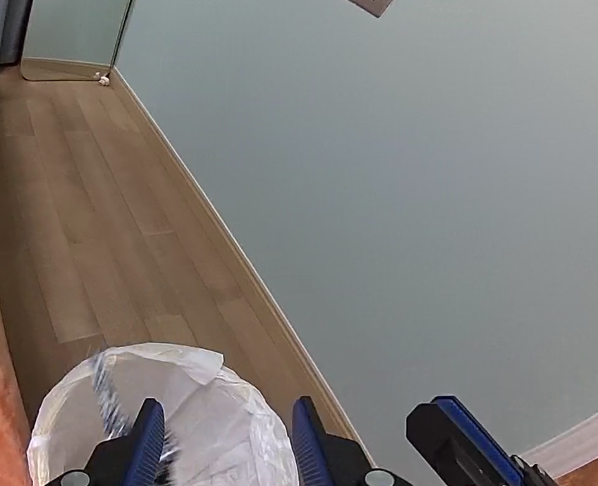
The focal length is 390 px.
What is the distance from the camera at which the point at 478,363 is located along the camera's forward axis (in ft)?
2.56

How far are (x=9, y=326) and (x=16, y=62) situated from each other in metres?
1.50

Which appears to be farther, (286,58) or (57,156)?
(57,156)

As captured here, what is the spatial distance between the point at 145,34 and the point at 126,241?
42.07 inches

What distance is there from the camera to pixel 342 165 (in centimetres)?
97.5

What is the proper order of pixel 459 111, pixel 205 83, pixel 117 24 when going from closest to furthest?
1. pixel 459 111
2. pixel 205 83
3. pixel 117 24

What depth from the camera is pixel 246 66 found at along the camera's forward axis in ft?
3.74

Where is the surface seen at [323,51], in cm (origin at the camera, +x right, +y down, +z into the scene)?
(8.5, -51.3, 95.7)

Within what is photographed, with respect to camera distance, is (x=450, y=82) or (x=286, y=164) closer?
(x=450, y=82)

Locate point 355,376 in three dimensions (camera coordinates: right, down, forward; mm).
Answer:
(162, 355, 1007)

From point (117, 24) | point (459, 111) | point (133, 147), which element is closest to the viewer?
point (459, 111)

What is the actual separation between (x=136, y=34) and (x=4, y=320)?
1475mm

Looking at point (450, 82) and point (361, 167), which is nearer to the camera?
point (450, 82)

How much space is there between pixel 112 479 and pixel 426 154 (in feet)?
2.83

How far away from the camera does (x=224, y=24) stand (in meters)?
1.18

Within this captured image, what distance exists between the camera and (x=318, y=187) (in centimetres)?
103.1

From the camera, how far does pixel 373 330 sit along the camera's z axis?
961 mm

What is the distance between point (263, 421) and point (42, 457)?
224 mm

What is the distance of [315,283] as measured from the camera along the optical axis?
1.07 m

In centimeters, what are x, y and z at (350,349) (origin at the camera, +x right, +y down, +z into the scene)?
(14.3, 28.0, 101.3)

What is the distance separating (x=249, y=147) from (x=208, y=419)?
922 millimetres

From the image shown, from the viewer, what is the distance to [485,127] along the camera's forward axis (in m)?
0.73

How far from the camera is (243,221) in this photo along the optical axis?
1.24 m
